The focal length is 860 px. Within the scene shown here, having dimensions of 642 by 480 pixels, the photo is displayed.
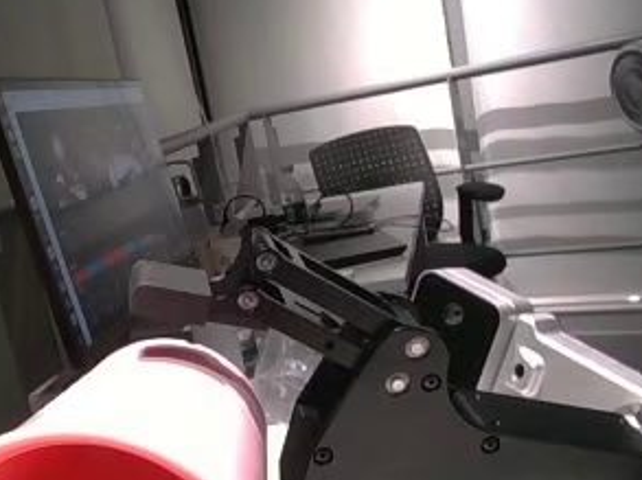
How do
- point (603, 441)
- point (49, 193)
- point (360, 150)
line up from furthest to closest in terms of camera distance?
1. point (360, 150)
2. point (49, 193)
3. point (603, 441)

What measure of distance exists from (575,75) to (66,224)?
2391 millimetres

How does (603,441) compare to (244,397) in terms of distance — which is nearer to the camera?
(244,397)

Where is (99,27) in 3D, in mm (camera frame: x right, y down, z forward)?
(-634, -608, 2416)

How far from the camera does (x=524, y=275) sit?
3.301m

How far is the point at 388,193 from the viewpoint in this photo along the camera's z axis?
117.46 inches

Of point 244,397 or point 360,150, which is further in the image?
point 360,150

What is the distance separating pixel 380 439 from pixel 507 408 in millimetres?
38

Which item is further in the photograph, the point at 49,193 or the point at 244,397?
the point at 49,193

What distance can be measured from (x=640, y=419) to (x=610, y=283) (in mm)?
3147

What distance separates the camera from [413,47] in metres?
3.171

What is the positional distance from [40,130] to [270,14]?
7.381 feet

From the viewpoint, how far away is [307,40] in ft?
10.592

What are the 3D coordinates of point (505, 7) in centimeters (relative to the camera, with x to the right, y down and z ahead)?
(62.0, -79.4, 306.8)

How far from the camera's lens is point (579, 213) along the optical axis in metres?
3.211

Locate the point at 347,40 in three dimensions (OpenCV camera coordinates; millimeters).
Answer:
(88, -727, 3202)

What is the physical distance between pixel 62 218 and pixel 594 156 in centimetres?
244.7

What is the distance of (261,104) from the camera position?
10.905 feet

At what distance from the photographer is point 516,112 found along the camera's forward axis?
10.383 feet

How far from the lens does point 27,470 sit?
185 millimetres

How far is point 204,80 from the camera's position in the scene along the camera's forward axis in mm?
3334

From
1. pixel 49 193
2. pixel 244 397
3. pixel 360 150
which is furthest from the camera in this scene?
pixel 360 150

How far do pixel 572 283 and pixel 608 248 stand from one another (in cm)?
17.5
